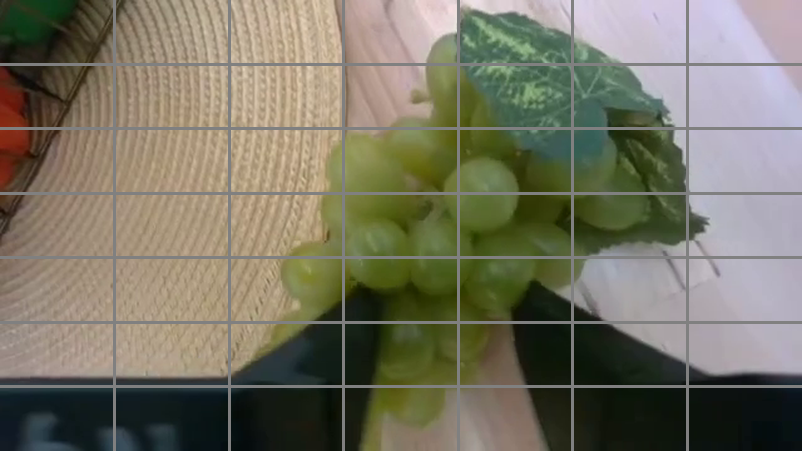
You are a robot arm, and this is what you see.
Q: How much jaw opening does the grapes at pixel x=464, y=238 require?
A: 14 mm
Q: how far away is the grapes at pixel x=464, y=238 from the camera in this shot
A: 97 mm
